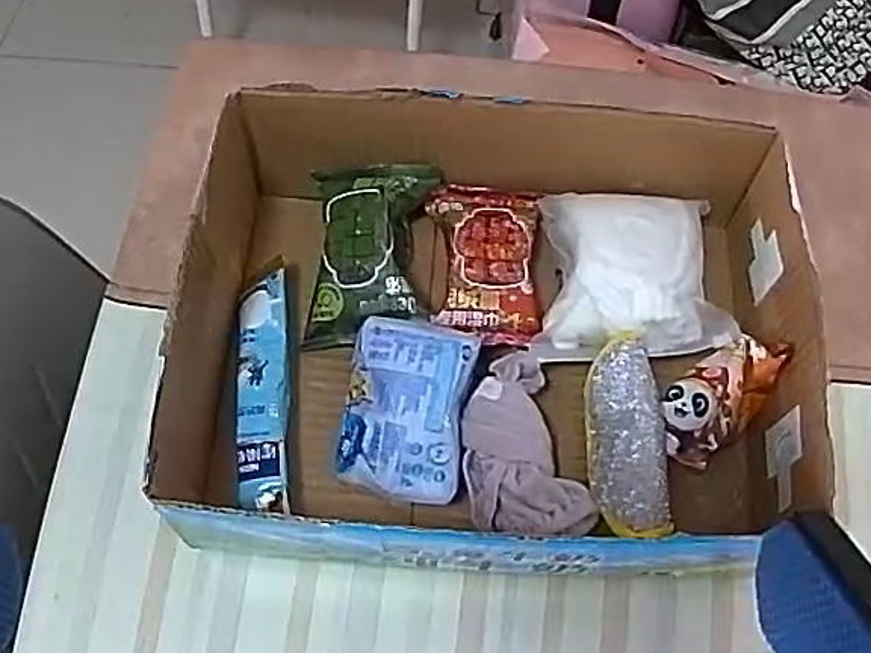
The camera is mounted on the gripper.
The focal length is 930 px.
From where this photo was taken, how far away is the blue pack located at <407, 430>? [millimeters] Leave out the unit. 482
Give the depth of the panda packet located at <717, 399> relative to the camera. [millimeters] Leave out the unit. 482
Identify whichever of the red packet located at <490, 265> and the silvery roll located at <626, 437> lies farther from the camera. red packet
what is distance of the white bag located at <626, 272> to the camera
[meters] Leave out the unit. 0.516
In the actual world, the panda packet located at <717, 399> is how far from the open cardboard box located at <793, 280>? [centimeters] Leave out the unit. 8.0
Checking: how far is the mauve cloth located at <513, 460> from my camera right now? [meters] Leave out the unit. 0.481
